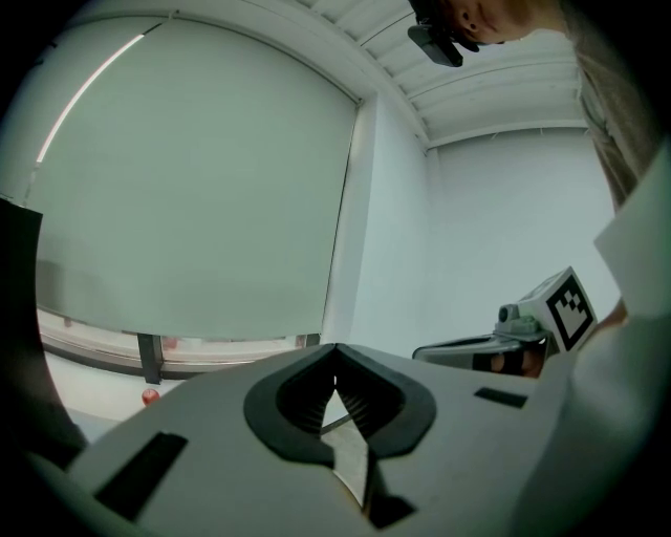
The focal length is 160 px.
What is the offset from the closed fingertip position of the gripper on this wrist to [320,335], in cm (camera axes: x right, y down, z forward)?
(-10.8, 37.7, 85.3)

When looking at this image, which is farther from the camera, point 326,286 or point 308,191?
point 326,286

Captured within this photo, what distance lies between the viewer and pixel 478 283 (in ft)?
3.716

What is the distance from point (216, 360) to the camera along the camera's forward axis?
700 mm

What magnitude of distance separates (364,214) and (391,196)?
31.9 centimetres

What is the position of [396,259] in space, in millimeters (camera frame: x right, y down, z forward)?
(417, -56, 1046)

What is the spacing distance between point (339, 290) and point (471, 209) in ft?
4.964

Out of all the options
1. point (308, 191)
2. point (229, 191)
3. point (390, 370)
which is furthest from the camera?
point (308, 191)

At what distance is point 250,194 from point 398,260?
3.215 feet

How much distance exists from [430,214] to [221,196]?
5.865 ft

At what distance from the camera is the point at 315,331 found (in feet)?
2.950

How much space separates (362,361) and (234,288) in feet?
2.311

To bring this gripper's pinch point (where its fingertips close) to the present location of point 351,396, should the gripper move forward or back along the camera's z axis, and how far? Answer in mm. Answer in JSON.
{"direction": "back", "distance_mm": 29}

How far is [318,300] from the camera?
0.907 meters

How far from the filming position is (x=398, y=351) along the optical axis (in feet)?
3.819

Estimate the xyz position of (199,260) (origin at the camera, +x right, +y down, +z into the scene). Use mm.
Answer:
(-543, -28, 518)

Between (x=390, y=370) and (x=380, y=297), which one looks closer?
(x=390, y=370)

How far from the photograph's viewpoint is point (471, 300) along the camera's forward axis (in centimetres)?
115.7

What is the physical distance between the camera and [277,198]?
0.715 metres

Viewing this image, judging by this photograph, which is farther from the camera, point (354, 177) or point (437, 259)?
point (437, 259)

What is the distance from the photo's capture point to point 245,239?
637 millimetres

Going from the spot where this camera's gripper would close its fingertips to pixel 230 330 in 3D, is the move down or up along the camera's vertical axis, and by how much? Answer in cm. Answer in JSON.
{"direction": "down", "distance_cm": 22.7}

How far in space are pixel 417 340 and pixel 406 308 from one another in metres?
0.530

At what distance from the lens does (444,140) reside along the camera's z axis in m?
1.319

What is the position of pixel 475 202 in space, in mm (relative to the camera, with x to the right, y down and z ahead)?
(1366, -637, 1194)

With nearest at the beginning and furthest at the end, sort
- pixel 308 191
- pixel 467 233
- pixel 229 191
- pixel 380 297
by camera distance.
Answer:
pixel 229 191, pixel 308 191, pixel 380 297, pixel 467 233

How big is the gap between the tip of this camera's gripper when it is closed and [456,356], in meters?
0.103
